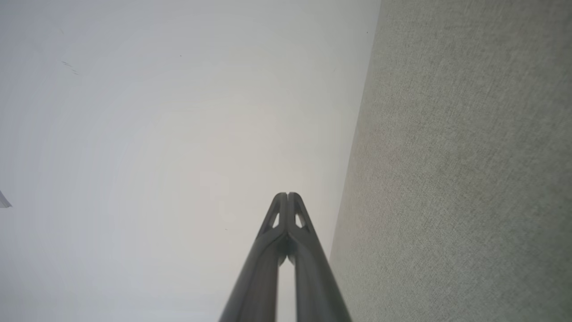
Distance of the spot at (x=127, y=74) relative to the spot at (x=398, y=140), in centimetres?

57.2 cm

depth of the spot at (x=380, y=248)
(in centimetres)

26.4 cm

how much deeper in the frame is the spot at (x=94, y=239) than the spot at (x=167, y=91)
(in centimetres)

14.4 cm

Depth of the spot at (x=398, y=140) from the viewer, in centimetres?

22.6 cm

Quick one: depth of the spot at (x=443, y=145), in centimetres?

16.5 cm

